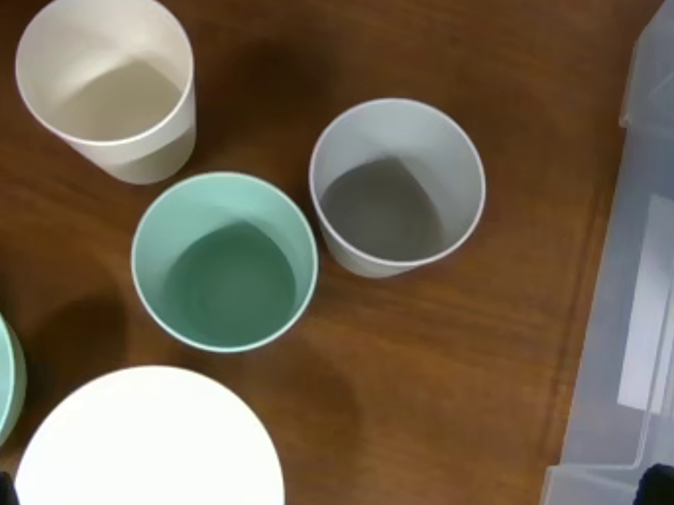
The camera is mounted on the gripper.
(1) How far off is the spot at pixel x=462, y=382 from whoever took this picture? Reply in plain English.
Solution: Roughly 13.7 inches from the viewpoint.
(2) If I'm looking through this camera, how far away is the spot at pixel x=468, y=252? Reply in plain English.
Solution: Looks like 14.4 inches.
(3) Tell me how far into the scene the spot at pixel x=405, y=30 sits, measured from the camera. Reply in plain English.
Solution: It's roughly 15.5 inches from the lens.
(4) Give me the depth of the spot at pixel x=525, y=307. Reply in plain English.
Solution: It's about 14.1 inches away.
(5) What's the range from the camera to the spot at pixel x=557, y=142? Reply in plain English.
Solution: Depth: 15.1 inches.
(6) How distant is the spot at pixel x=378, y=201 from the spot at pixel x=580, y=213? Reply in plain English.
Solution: Around 4.7 inches.
